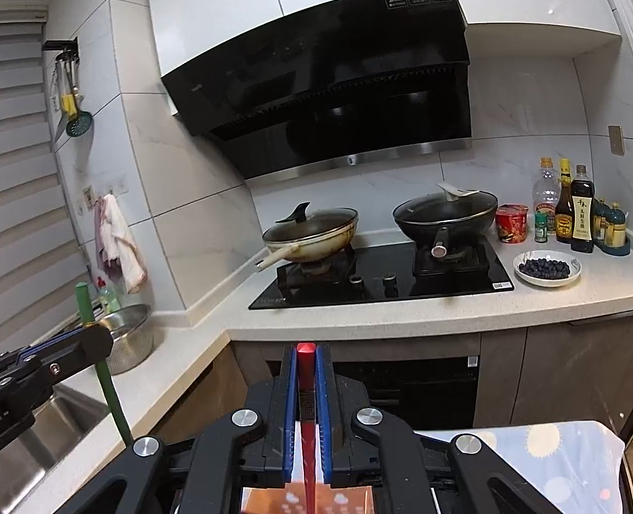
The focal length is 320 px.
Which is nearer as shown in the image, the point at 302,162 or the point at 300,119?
the point at 300,119

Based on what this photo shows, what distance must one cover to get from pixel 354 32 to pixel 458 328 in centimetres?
76.6

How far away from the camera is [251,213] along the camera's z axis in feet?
4.375

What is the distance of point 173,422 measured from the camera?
62.3 cm

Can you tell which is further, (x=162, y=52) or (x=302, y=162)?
(x=302, y=162)

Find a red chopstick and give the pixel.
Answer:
[308, 497]

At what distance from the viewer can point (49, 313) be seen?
0.825m

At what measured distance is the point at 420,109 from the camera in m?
0.909

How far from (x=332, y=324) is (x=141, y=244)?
62.1cm

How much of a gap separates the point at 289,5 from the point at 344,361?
975 mm

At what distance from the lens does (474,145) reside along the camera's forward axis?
39.95 inches

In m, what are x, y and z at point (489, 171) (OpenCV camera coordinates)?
(0.638, -0.322, 1.028)

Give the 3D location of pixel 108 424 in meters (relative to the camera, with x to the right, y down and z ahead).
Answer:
(-0.457, 0.361, 0.516)

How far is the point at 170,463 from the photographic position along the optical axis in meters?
0.063

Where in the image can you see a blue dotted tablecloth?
(563, 456)

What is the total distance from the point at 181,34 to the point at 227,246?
0.788 meters

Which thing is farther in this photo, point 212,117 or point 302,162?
point 302,162

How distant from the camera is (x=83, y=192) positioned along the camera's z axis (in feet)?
2.925

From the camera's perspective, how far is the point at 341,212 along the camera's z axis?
3.422 feet
